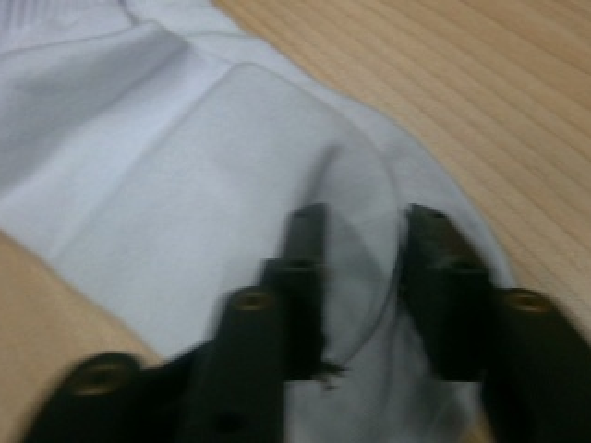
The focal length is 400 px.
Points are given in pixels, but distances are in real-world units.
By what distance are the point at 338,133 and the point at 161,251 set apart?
54mm

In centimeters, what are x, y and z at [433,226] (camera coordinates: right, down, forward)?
(3.0, 0.1, 8.6)

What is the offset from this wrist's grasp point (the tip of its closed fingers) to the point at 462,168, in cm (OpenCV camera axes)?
(3.3, -2.2, 0.6)

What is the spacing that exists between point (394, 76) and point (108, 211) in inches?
3.77

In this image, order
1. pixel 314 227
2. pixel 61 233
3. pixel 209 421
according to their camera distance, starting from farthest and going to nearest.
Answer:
1. pixel 61 233
2. pixel 314 227
3. pixel 209 421

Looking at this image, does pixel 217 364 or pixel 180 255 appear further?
pixel 180 255

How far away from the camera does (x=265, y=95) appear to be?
0.375ft

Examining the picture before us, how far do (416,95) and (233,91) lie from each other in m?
0.058

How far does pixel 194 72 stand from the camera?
123 millimetres

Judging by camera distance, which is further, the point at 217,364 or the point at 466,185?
the point at 466,185

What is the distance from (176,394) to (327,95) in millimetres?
92

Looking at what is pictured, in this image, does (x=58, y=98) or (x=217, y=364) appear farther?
(x=58, y=98)

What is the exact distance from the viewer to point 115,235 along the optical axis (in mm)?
108

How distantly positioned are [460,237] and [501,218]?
1.56 inches

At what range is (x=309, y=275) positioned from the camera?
0.239 feet

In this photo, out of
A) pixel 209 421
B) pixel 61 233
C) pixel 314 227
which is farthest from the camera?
pixel 61 233

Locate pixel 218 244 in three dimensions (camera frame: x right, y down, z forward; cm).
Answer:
(-1.9, 0.6, 10.2)

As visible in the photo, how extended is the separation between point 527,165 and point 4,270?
0.533ft

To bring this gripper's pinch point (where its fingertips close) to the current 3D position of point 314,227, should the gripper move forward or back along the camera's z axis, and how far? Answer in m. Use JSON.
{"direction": "back", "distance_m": 0.023}

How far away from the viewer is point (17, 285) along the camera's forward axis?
0.128 m

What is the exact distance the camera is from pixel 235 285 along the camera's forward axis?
98mm

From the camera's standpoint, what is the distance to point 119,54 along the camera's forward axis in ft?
0.401

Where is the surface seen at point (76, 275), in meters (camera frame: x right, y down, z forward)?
(-0.056, 0.014, 0.107)

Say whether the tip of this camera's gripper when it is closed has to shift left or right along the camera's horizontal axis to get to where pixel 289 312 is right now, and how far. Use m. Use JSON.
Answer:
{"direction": "left", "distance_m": 0.019}

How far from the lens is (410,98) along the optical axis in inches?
4.98

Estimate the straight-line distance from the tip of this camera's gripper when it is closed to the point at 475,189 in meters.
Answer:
0.039

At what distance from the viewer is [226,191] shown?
10.6 cm
